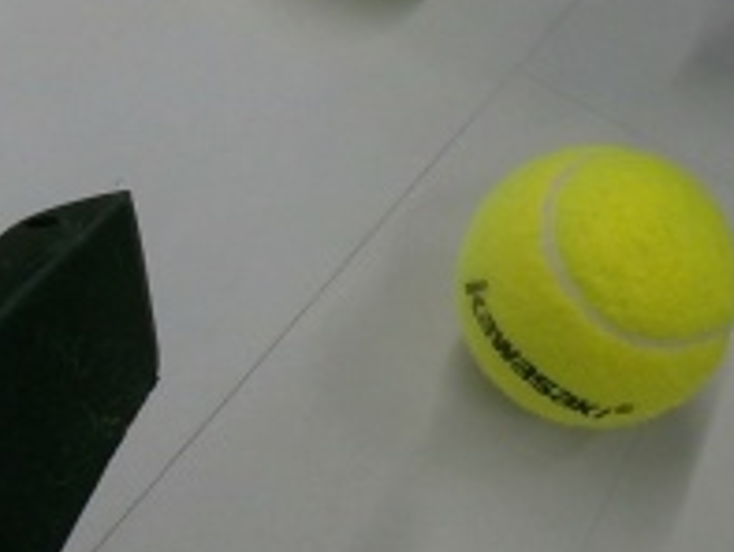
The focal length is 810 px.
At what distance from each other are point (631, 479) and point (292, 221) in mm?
117

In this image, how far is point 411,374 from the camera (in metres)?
0.21

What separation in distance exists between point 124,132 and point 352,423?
0.378 ft

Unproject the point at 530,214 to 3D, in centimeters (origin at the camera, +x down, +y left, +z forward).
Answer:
(-1.3, -3.5, 16.9)

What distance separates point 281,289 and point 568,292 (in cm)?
8.8

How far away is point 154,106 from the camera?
0.26m

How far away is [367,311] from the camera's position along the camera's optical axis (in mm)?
220

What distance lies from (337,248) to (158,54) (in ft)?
0.31

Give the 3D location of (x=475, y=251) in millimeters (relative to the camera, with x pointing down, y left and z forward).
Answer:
(-5, -25, 180)

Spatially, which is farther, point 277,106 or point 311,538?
point 277,106

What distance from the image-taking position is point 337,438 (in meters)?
0.20

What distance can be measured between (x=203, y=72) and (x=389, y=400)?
0.13 meters

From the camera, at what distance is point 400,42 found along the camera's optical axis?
286mm

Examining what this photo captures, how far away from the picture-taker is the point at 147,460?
19.2 cm

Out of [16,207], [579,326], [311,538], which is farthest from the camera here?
[16,207]

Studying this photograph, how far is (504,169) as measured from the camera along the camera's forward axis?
0.838 feet

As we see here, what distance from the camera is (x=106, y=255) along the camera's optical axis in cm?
9.0

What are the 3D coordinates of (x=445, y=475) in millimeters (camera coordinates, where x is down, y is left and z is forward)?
(49, -19, 195)

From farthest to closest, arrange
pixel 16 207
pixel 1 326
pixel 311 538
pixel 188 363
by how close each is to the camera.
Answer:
pixel 16 207 > pixel 188 363 > pixel 311 538 > pixel 1 326

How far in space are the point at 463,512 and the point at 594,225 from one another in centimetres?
7.6

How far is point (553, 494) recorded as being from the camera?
0.19 m

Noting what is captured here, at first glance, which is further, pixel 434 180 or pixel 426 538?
pixel 434 180

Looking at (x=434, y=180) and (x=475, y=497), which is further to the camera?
(x=434, y=180)
